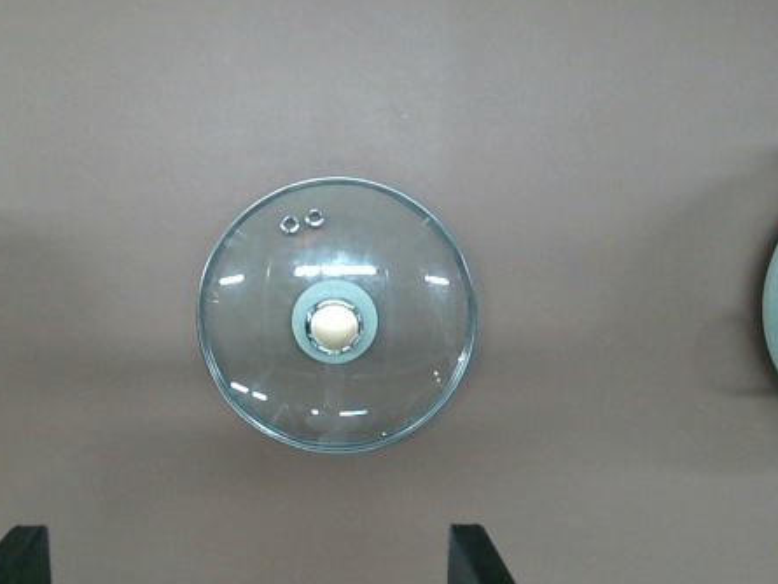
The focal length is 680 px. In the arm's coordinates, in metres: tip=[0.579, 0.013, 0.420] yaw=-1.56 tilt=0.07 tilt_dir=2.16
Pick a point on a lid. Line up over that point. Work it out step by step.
Lid: at (336, 313)
Where the gripper would land: (311, 295)
Error right in the picture ≈ 0.022 m
Error up in the picture ≈ -0.013 m
Picture right, in the arm's axes = (cos(yaw), sin(yaw)) = (cos(-1.56), sin(-1.56)) = (0.011, -1.000)
Picture up, in the arm's axes = (-sin(yaw), cos(yaw)) = (1.000, 0.011)
Move = error right × picture right + error up × picture up = 0.022 × (0.011, -1.000) + (-0.013) × (1.000, 0.011) = (-0.013, -0.022) m
Target = tip + move = (0.579, 0.013) + (-0.013, -0.022) = (0.566, -0.009) m
Length of the move = √((-0.013)² + (-0.022)²) = 0.026 m
Lined up to begin with (within 0.02 m)? 0.026 ≥ 0.02, so no
